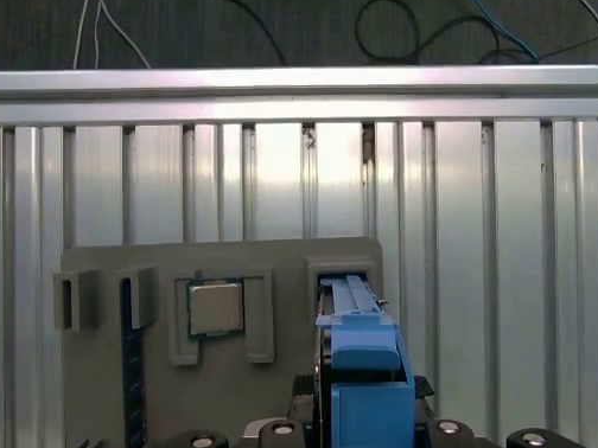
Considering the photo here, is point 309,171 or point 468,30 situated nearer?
point 309,171

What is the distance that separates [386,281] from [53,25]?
1.23 m

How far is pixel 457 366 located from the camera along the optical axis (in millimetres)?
309

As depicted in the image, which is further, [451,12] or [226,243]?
[451,12]

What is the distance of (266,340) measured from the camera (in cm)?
29.8

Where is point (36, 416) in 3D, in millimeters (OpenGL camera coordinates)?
(-174, -128, -322)

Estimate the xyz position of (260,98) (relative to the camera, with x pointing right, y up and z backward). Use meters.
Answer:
(-0.026, 0.084, -0.317)

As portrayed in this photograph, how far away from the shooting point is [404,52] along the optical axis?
1.14 metres

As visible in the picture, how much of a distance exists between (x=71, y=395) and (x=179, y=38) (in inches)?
41.10

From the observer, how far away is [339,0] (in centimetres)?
114.8

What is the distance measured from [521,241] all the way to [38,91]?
0.34 m

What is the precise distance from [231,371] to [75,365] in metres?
0.10

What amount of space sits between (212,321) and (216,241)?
5.1 centimetres

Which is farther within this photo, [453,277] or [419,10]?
[419,10]

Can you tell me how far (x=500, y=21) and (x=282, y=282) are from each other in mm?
1116

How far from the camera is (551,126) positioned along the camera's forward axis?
0.31 meters

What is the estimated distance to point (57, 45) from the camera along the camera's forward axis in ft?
3.92

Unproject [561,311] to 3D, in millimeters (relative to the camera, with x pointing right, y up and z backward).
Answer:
(177, -59, -306)

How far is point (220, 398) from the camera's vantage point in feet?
1.00

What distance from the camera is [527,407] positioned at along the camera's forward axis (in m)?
0.31

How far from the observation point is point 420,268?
31.0 centimetres
